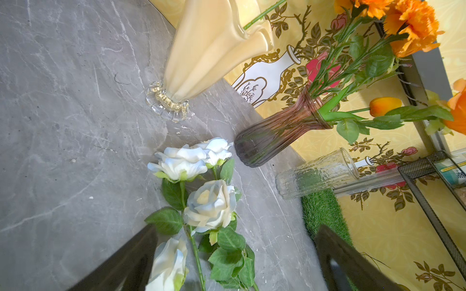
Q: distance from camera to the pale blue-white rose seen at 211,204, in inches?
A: 9 inches
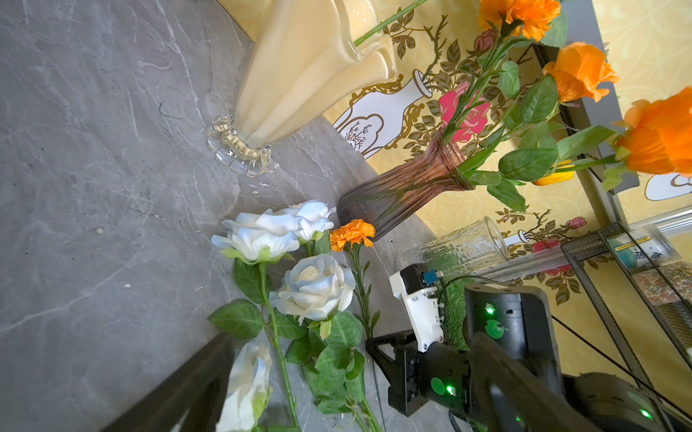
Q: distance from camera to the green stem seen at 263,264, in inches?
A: 11 inches
